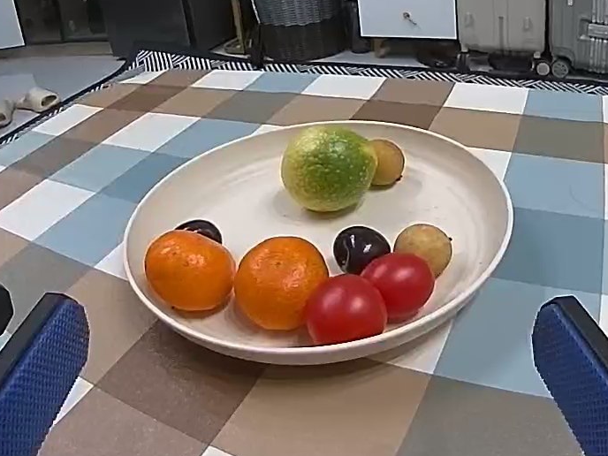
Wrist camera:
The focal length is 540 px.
<question>With x increasing rightward, is the step dx from the image centre to the small tan fruit seen at (425, 241) positive?</question>
<answer>yes</answer>
<question>Turned upside down by a half turn, would the image show the small tan fruit seen at (425, 241) in its left half?</question>
<answer>yes</answer>
